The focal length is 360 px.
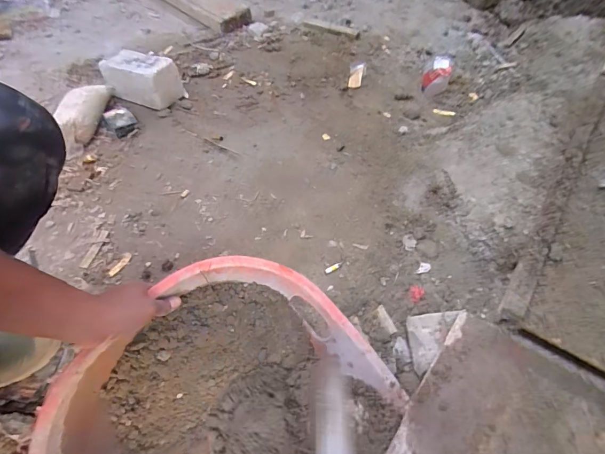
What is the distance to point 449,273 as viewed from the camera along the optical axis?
711 millimetres

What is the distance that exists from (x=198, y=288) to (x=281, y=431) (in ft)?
0.792

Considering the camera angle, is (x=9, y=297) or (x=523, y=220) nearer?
(x=9, y=297)

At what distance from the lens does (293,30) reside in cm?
131.6

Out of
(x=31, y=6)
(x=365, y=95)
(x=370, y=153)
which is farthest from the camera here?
(x=31, y=6)

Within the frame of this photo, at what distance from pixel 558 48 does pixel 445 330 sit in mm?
1094

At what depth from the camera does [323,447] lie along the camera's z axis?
1.416ft

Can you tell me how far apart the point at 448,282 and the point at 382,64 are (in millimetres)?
812

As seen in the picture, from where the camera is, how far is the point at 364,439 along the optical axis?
522 millimetres

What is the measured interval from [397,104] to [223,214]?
0.618 m

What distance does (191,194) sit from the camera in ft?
2.720

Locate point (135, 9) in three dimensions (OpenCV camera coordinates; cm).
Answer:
(-65.2, -85.2, 141.4)

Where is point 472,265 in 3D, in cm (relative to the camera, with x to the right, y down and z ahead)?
(33.2, 7.4, 70.6)

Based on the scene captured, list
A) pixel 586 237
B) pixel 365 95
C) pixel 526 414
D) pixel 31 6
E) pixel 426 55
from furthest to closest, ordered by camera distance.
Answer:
pixel 31 6
pixel 426 55
pixel 365 95
pixel 586 237
pixel 526 414

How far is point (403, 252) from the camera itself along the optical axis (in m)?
0.755

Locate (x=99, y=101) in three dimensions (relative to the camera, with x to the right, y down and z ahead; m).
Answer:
(-0.529, -0.328, 0.941)

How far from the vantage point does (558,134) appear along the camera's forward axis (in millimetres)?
829

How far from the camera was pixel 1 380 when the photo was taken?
0.558m

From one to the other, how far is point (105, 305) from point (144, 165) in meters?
0.555

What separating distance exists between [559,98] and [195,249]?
97.5 cm

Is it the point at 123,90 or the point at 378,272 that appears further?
the point at 123,90

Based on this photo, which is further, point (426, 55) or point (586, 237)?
point (426, 55)

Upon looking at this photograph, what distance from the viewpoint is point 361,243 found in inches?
29.88
